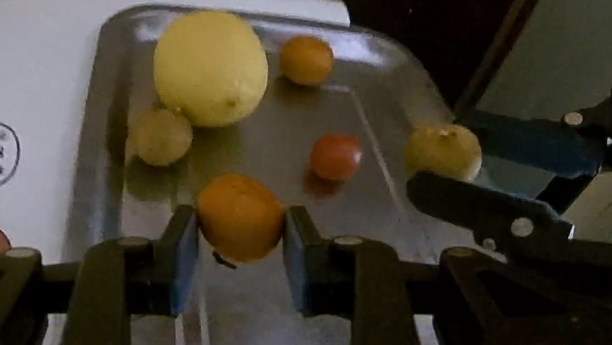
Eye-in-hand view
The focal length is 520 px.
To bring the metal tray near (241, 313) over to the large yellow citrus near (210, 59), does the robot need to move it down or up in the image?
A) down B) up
B)
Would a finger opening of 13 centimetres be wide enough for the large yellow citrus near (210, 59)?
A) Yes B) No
A)
